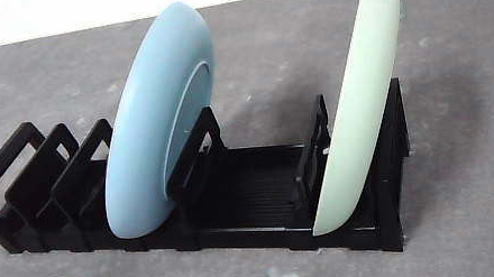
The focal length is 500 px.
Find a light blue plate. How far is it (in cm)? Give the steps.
Position in the image: (168, 84)
Edges: (116, 236), (196, 13)
Size in the image = sqrt((196 - 116)^2 + (236 - 13)^2) = 237 px
Physical size: about 17.9 cm
Distance from the camera = focal length * physical size / size in the image = 500 * 17.9 / 237 = 37.8 cm
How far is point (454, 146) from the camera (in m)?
0.45
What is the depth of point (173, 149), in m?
0.39
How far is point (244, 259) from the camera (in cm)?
43.0
